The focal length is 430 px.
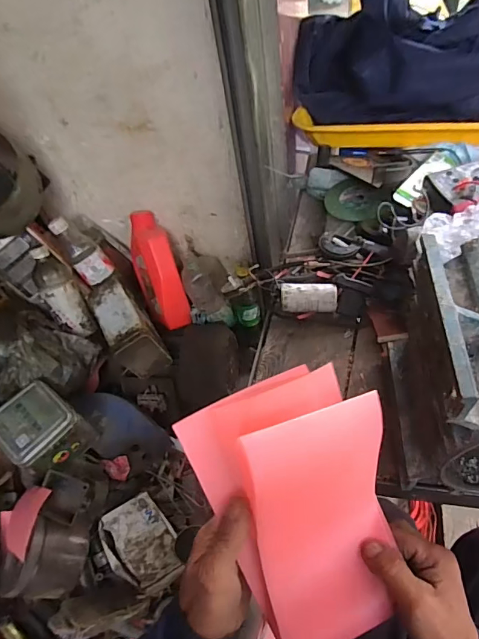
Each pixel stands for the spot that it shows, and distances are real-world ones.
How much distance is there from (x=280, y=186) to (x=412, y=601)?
71.5 centimetres

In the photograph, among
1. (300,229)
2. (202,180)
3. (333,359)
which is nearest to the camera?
(333,359)

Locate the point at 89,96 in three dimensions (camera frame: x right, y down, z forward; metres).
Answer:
(-0.226, -0.341, 0.820)

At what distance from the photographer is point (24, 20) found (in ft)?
2.51

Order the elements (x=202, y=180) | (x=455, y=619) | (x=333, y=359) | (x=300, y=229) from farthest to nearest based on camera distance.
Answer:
(x=202, y=180) > (x=300, y=229) > (x=333, y=359) > (x=455, y=619)

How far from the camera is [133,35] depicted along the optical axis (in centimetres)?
73.4

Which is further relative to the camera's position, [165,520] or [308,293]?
[165,520]

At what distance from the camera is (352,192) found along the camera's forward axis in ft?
2.36

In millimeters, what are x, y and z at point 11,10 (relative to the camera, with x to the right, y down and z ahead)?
(-304, -416, 761)

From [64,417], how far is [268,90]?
60.5 cm

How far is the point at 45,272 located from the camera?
2.960ft

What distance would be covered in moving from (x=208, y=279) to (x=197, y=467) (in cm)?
64.9

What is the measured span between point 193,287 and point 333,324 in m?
0.42

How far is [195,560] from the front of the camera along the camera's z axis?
0.31 meters

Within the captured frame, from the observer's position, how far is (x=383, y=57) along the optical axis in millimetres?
746

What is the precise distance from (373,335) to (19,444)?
597 mm

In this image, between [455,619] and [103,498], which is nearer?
[455,619]

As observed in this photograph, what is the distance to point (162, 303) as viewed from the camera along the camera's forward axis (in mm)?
945

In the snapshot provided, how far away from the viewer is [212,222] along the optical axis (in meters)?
0.95

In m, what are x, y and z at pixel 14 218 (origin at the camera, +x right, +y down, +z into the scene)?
(-0.372, -0.157, 0.855)

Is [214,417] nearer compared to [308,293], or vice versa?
[214,417]

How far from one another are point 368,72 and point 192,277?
47.0cm

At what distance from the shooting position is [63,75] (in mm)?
808
